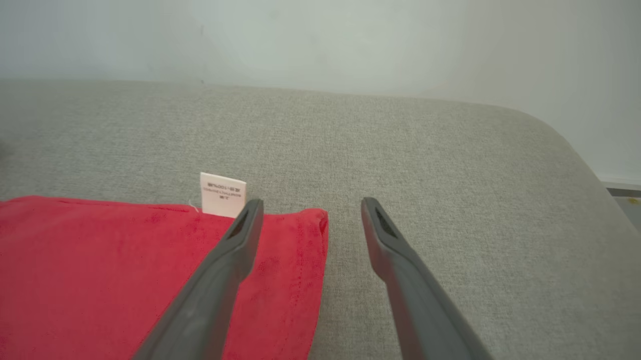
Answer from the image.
range the surface at <73, 16> to the surface at <108, 232> - 46.4 cm
sensor-to-surface at <360, 324> distance - 13.4 cm
farther from viewpoint the surface at <593, 106> vs the surface at <57, 336> - the surface at <593, 106>
lens-to-surface at <108, 232> distance - 14.7 cm
the surface at <73, 16> camera range - 36.3 cm
